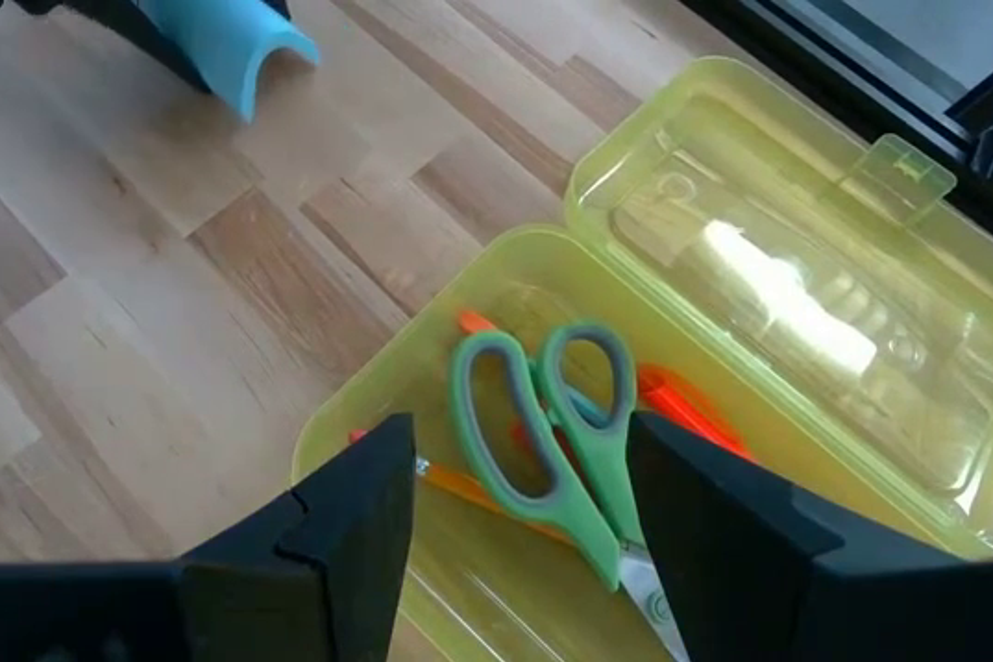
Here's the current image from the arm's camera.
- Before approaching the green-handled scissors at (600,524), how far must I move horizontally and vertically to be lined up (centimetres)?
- You'd go 3.3 centimetres to the right and 8.0 centimetres down.
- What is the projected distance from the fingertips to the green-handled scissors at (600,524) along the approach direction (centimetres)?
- 7.7 centimetres ahead.
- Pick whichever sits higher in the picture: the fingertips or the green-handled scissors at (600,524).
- The fingertips are higher in the picture.
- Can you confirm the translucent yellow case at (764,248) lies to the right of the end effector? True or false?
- True
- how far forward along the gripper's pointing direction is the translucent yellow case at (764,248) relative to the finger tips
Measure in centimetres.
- 17.9 centimetres in the pointing direction.
